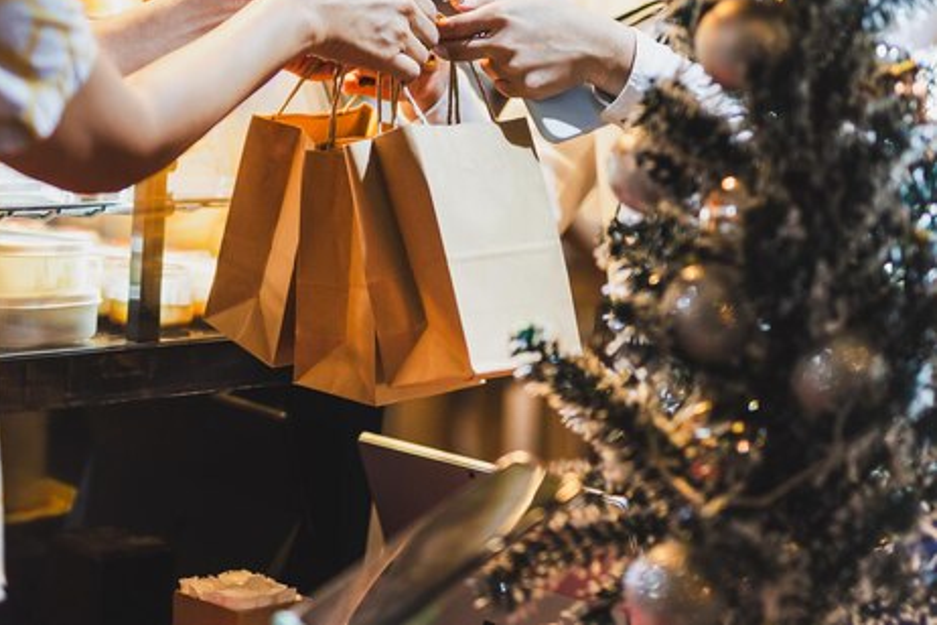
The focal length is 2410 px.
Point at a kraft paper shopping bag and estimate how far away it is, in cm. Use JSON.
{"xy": [353, 281], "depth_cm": 171.3}
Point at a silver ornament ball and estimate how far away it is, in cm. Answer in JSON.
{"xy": [706, 313], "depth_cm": 139.0}
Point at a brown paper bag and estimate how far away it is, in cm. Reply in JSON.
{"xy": [473, 248], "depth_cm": 167.2}
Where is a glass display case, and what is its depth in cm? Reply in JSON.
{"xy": [171, 214], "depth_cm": 212.9}
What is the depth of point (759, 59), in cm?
136.9
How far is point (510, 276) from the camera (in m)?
1.69
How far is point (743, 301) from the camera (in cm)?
139.4
